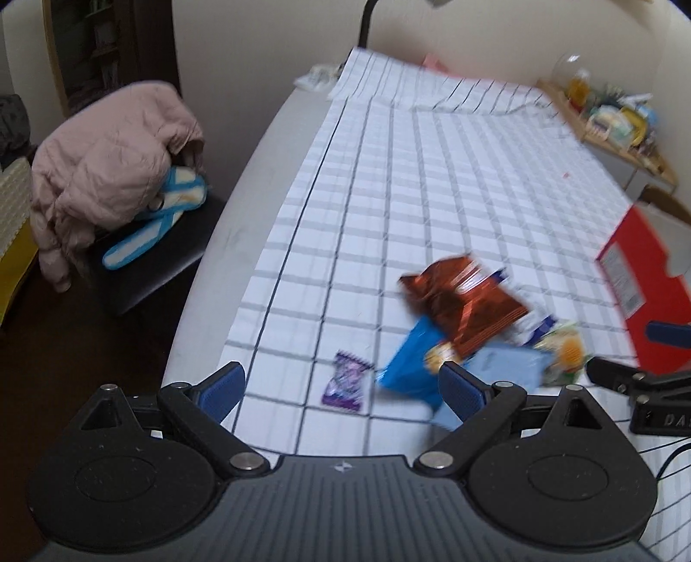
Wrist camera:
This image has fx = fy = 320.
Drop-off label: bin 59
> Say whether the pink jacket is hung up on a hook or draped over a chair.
Draped over a chair
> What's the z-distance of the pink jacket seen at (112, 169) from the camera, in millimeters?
590
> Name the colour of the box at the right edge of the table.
The box is red.
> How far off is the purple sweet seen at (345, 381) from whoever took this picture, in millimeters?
234
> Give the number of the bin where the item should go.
Bin 59
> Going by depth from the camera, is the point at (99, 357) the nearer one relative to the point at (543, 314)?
No
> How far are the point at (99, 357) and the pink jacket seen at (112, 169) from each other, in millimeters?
604
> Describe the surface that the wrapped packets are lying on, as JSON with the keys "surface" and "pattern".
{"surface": "table with a white covering", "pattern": "grid of dark lines"}
